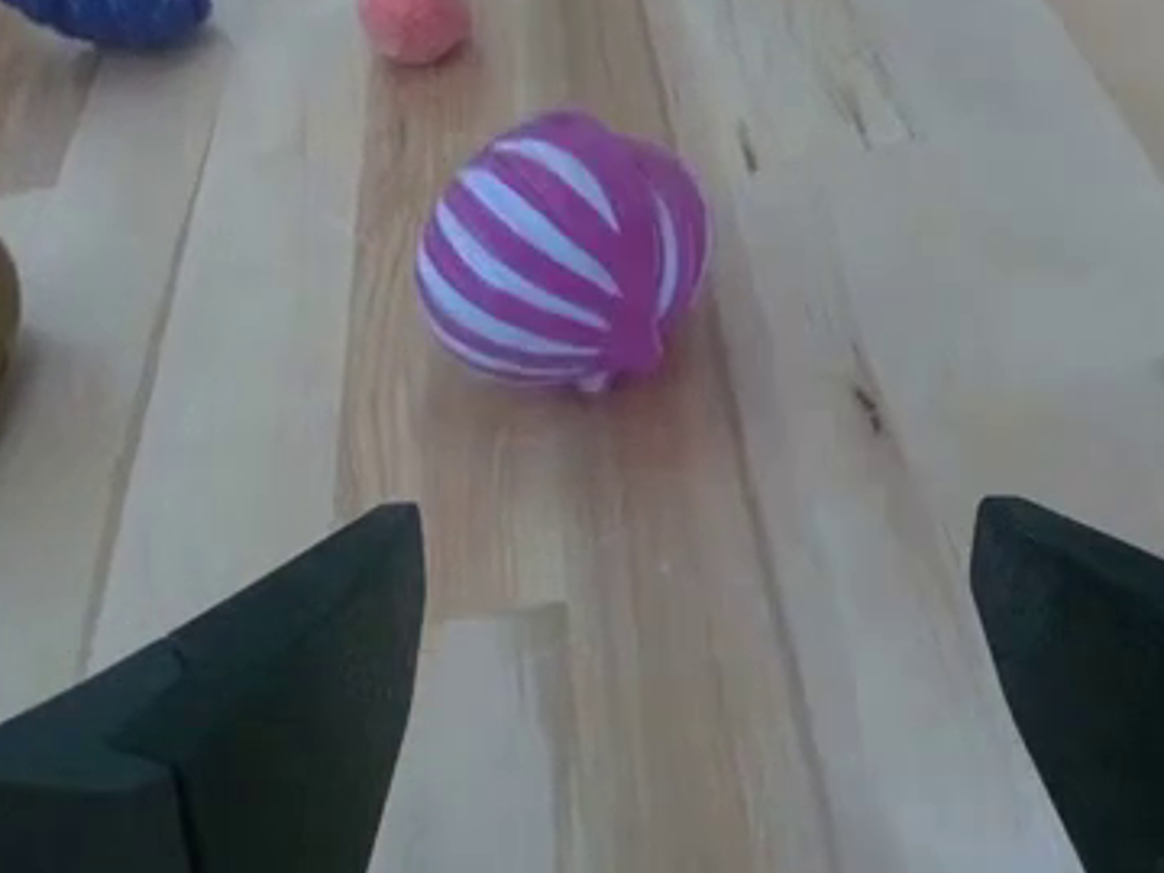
Can you estimate how wide the striped ball actually is? Round it.
5 cm

